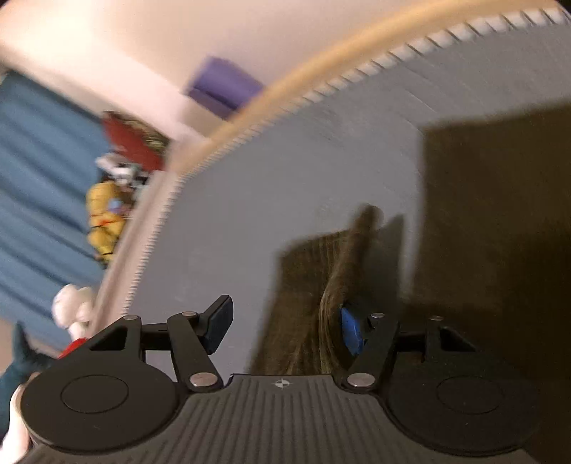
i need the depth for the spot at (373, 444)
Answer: I'd estimate 36 millimeters.
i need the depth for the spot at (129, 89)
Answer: I'd estimate 971 millimeters.
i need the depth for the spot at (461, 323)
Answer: I'd estimate 131 millimeters.
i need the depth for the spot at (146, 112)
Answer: I'd estimate 1037 millimeters.
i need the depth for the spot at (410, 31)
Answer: I'd estimate 228 millimeters.
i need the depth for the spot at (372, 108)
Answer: I'd estimate 293 millimeters.
